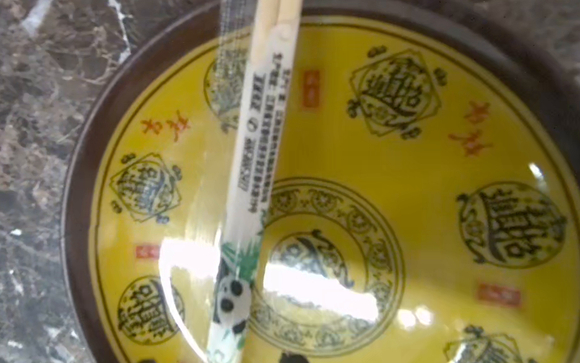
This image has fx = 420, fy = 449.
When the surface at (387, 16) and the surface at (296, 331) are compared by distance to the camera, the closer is the surface at (387, 16).
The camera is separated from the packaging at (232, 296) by 0.11 m.
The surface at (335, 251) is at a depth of 0.13 m.
